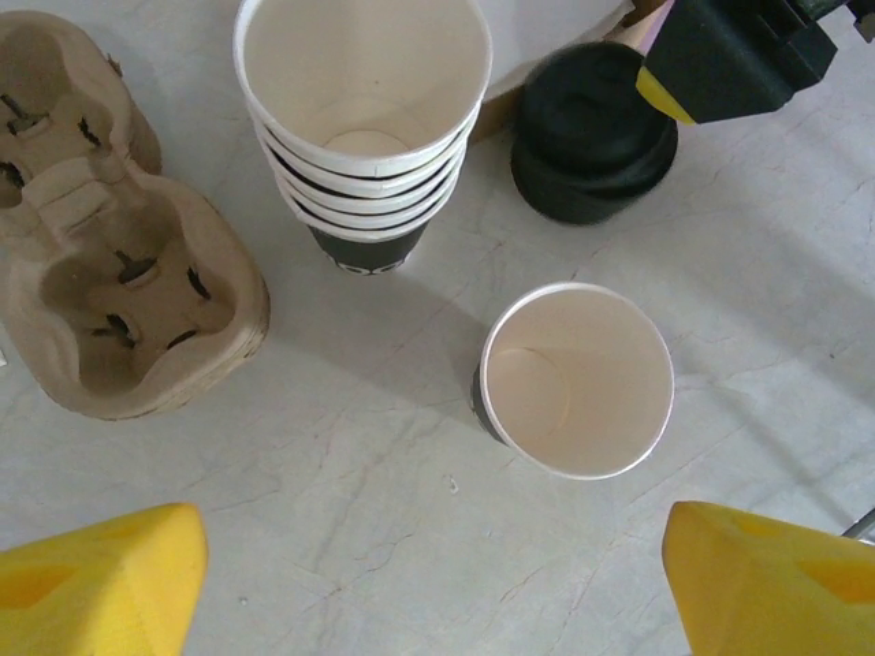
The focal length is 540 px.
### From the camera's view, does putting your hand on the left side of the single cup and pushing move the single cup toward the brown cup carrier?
no

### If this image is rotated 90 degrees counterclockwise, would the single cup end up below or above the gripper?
above

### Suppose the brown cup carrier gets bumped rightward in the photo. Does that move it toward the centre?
yes

